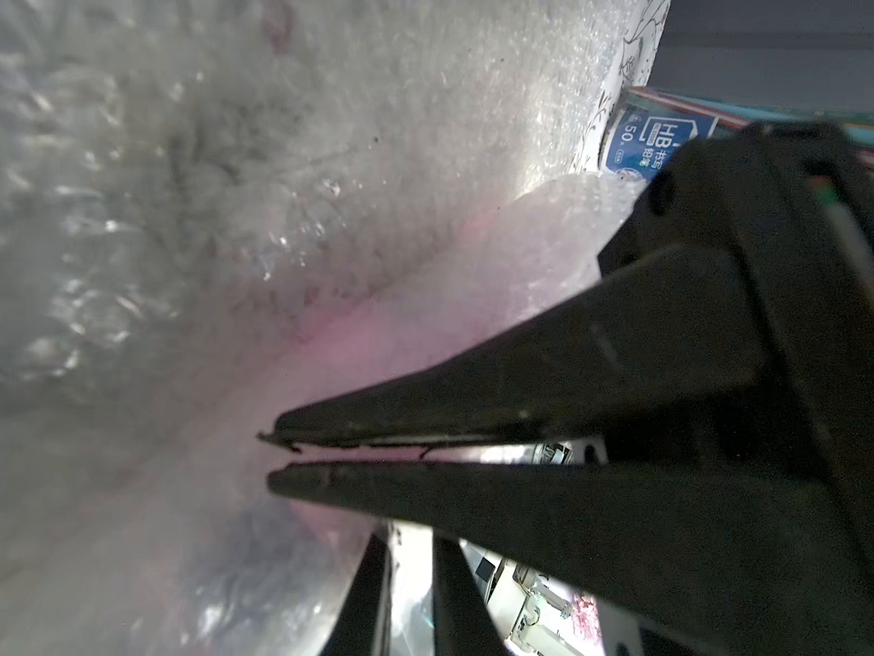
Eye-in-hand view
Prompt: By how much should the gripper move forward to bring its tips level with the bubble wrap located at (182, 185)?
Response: 12 millimeters

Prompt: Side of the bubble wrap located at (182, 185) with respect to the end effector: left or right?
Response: left

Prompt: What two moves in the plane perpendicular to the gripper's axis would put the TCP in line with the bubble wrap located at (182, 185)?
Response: 44 millimeters left; 79 millimeters up

